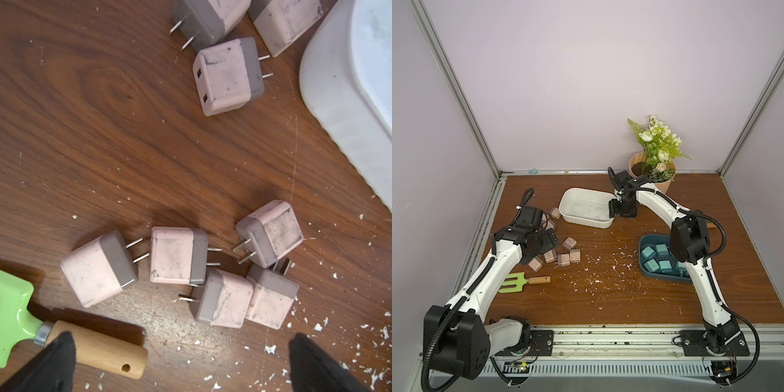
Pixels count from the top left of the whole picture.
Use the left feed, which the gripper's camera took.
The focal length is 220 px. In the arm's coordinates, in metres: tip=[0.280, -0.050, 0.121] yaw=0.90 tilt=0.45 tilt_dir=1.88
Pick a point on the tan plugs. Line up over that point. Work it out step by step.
Tan plugs: at (181, 268)
Where the gripper would land: (152, 265)
Error right in the picture ≈ 0.022 m
Error up in the picture ≈ -0.003 m
Picture right, in the arm's axes = (cos(yaw), sin(yaw)) = (cos(0.90), sin(0.90)) = (0.622, 0.783)
Picture up, in the arm's axes = (-sin(yaw), cos(yaw)) = (-0.783, 0.622)
Move = error right · picture right + error up · picture up = 0.022 · (0.622, 0.783) + (-0.003) · (-0.783, 0.622) = (0.016, 0.015) m
Goal = tip + move = (0.280, -0.050) + (0.016, 0.015) = (0.296, -0.035) m
Distance to move = √(0.016² + 0.015²) = 0.022 m
Lined up already (within 0.02 m)? 0.022 ≥ 0.02, so no
